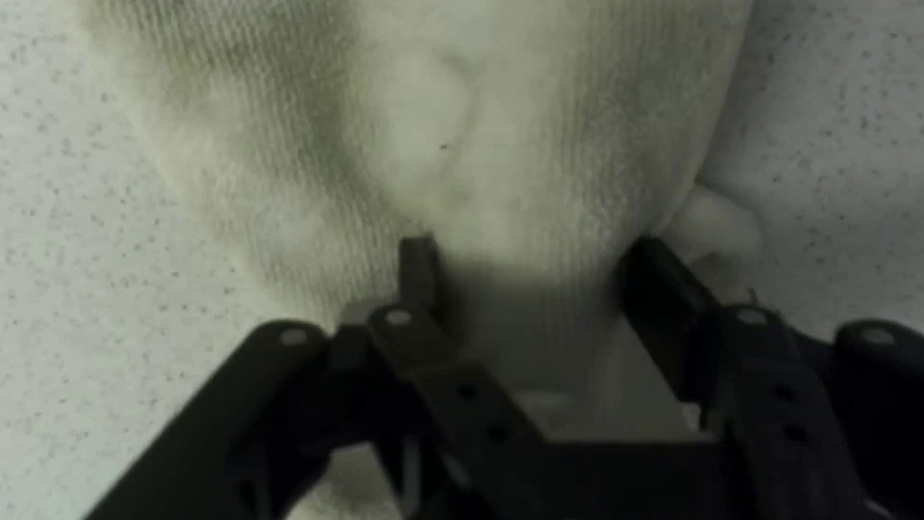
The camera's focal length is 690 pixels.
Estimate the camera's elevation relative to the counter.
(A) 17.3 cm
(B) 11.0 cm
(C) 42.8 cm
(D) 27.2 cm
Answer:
A
